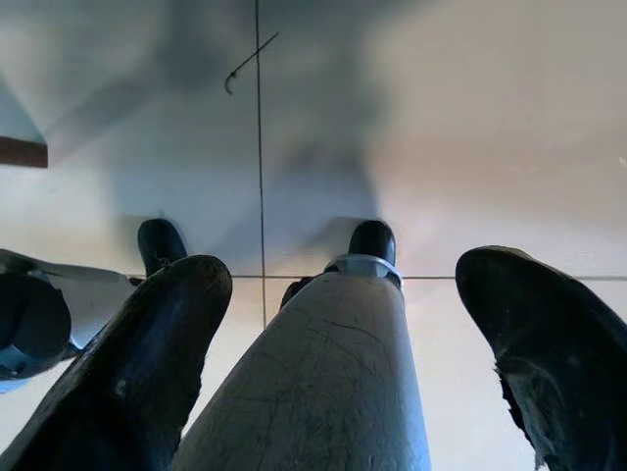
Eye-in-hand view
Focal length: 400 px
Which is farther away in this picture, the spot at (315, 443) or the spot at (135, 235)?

The spot at (135, 235) is further.

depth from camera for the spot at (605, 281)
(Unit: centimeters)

59 cm or so.

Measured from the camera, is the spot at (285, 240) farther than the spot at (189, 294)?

yes

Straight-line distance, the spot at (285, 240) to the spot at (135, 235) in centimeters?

Around 26 cm, point to point.

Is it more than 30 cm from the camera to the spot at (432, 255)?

yes

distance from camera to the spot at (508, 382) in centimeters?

Roughly 8 cm from the viewpoint.

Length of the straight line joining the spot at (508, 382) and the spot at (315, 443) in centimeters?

I'd say 5 cm.

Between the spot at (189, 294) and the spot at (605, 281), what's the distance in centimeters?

Best guess: 70 cm.

